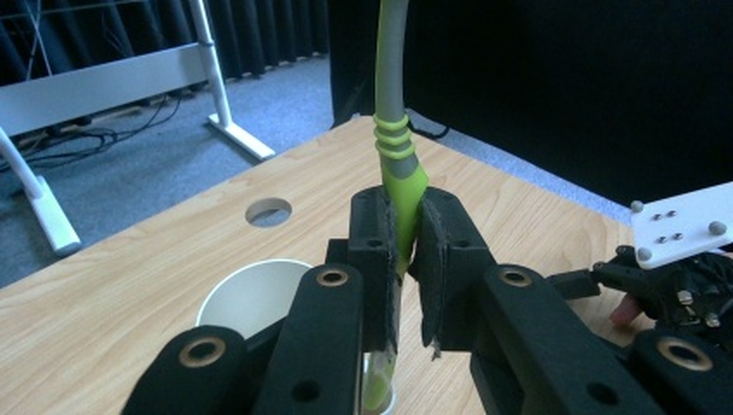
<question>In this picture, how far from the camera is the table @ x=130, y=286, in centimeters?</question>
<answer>32.7 cm</answer>
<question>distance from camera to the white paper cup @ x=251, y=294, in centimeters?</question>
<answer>22.8 cm</answer>
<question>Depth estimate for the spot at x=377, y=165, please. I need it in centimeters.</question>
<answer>47.6 cm</answer>
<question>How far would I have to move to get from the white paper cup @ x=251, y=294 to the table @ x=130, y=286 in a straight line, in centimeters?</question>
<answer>17.0 cm</answer>
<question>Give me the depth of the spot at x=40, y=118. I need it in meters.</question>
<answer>1.216 m</answer>
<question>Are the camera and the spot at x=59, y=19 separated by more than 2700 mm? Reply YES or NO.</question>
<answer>NO</answer>
